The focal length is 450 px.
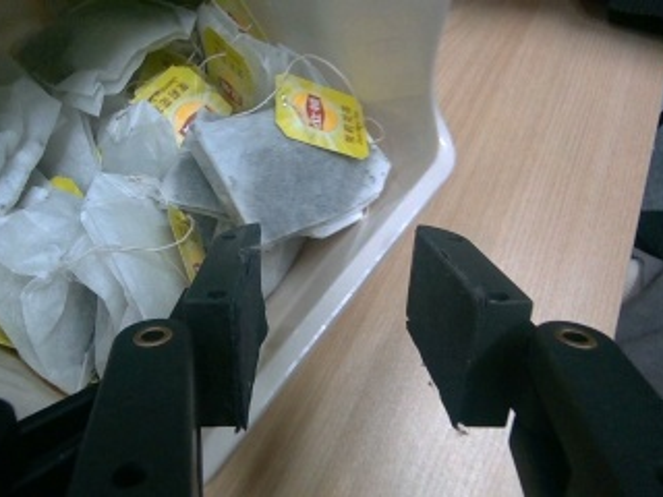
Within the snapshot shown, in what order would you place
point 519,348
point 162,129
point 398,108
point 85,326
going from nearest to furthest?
point 519,348 → point 85,326 → point 162,129 → point 398,108

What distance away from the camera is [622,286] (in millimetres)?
198

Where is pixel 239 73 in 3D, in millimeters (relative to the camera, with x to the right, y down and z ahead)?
(-31, -58, 148)

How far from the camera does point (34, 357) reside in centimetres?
9.7

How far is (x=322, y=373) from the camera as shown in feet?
0.552

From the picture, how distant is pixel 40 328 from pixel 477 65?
250 mm

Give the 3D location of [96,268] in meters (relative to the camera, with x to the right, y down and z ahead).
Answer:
(-0.056, 0.005, 0.103)

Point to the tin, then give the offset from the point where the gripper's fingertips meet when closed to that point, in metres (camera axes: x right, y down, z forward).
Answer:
[417,177], offset (0.027, -0.030, 0.032)

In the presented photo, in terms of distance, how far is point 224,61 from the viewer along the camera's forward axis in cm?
14.6

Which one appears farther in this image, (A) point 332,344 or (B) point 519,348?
(A) point 332,344

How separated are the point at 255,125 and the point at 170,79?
3.2 centimetres

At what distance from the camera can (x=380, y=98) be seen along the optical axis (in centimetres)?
16.0

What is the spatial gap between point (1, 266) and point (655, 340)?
26.1 cm

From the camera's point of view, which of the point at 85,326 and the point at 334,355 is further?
the point at 334,355

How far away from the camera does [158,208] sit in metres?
0.120

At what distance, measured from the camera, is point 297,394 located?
0.537 feet

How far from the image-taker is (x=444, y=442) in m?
0.160

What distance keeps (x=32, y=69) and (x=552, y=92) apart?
0.245m
